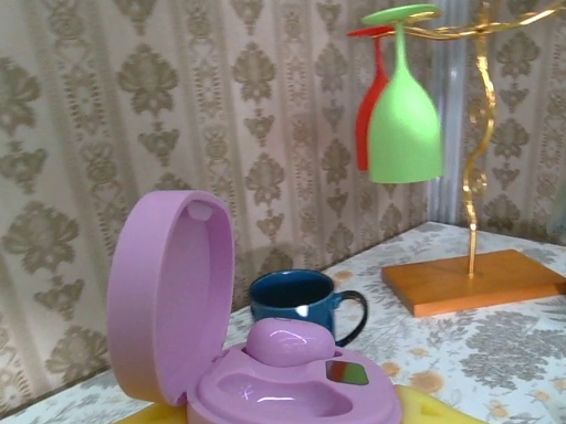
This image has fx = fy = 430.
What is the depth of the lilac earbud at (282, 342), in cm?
9.9
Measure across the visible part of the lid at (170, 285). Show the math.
True size ~ 3.5 cm
Edge pixels: (160, 401), (179, 191)
Size in pixels = sqrt((179 - 160)**2 + (401 - 191)**2) = 211 px
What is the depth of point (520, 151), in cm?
74.9
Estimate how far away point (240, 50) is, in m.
0.520
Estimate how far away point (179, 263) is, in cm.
9.0
